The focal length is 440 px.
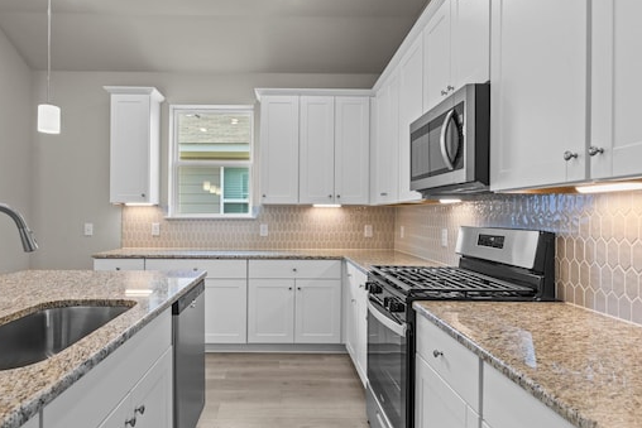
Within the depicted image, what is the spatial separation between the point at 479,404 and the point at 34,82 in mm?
4926

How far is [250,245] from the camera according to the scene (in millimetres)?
4481

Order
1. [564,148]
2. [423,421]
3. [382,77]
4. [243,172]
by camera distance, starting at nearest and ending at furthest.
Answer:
[564,148]
[423,421]
[382,77]
[243,172]

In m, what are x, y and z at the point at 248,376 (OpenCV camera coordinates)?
(-0.57, 1.26, 3.34)

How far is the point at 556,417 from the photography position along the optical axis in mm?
915

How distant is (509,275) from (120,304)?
5.64ft

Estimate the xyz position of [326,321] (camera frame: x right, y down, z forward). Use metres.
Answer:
(0.04, 0.97, 3.94)

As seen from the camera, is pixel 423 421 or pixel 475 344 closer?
pixel 475 344

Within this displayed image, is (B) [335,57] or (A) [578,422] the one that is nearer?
(A) [578,422]

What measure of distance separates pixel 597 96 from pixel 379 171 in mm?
2676

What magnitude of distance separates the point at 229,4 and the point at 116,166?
1802 millimetres

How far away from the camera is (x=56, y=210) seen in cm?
431

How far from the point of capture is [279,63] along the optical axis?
4321 mm

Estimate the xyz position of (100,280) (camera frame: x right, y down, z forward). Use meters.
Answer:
(-1.10, 0.33, 2.09)

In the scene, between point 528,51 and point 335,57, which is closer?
point 528,51

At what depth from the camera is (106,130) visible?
14.2 feet

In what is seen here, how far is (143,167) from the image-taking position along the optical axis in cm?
405

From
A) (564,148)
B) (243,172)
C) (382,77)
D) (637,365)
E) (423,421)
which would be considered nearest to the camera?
(637,365)

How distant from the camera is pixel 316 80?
4501 millimetres

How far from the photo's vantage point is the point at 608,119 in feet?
3.86

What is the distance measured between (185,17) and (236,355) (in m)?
3.04

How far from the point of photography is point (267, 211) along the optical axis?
4486mm

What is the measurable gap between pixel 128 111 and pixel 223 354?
2.44 metres
